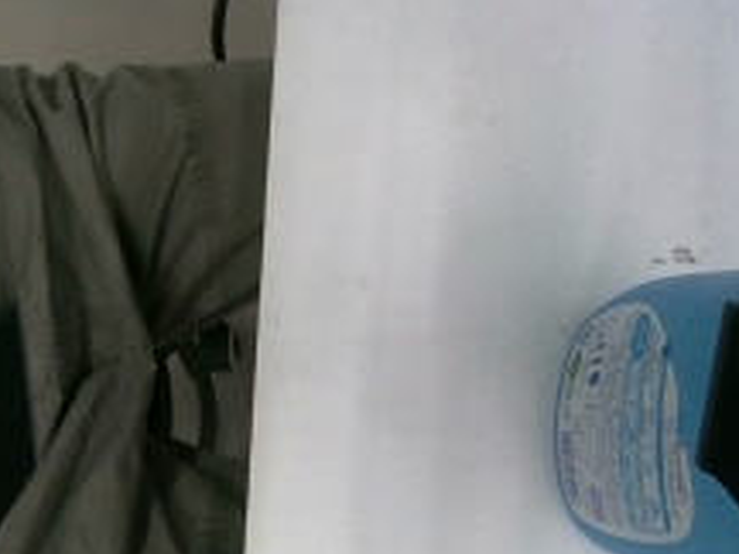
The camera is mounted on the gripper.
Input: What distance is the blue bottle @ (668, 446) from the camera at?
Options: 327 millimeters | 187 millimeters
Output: 187 millimeters
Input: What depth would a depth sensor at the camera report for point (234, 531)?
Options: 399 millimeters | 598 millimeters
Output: 399 millimeters
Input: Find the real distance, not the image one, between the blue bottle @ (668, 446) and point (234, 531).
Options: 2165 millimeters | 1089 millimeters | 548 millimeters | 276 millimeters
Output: 276 millimeters
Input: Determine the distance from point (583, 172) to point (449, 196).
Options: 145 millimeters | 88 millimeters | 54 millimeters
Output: 54 millimeters
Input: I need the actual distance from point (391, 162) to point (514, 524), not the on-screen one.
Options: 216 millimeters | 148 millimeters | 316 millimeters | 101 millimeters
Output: 148 millimeters
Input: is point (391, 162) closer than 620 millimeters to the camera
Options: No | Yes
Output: Yes
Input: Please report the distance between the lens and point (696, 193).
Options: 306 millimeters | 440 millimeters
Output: 306 millimeters
